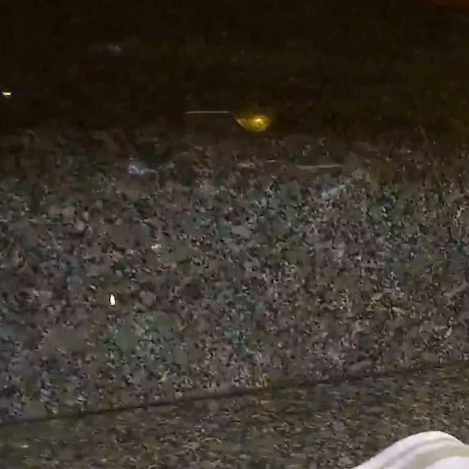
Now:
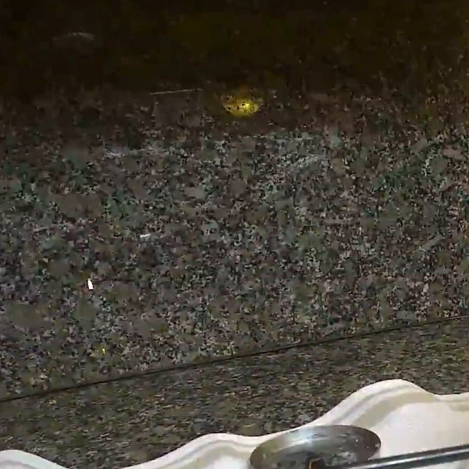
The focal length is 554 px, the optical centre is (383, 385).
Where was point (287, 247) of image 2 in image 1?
[322, 288]
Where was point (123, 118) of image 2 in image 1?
[178, 155]
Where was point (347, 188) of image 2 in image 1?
[383, 234]
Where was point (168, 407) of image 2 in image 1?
[209, 439]
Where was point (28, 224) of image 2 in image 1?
[78, 251]
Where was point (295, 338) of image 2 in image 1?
[324, 373]
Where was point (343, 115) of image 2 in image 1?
[384, 165]
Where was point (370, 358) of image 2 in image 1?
[399, 399]
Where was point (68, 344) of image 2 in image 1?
[107, 369]
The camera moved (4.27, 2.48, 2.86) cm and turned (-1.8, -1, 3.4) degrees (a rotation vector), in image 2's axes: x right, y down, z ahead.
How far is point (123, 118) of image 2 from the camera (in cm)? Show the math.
Same point in image 1: (178, 155)
Lens distortion: too large to triangulate
Depth ≈ 52.5 cm
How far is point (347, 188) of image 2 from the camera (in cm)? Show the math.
Same point in image 1: (383, 234)
Lens distortion: small
Without the rotation = (383, 234) rotated by (1.8, 1, -3.4) degrees = (383, 215)
Disparity in x = 383 − 347 = 36 px
Pixels from centre = 383 − 383 = 0 px
Depth = (focal length × move right − pixels from centre × move ahead) ÷ disparity = (554 × 4.27 − 0 × 2.86) ÷ 36 = (2365.58 − 0) ÷ 36 = 2365.58 ÷ 36 = 65.7 cm
